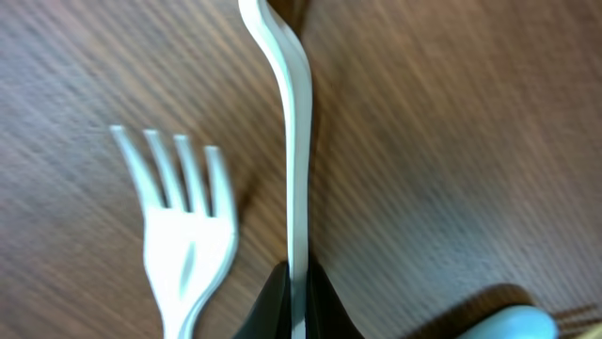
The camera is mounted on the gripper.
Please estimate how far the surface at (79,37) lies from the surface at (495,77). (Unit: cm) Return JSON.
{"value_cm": 10.5}
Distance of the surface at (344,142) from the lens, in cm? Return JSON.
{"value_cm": 8.3}
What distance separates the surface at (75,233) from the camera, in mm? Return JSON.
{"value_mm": 94}
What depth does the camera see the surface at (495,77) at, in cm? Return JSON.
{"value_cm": 7.7}
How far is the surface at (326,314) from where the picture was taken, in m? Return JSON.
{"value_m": 0.062}
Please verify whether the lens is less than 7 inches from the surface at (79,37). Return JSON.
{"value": true}
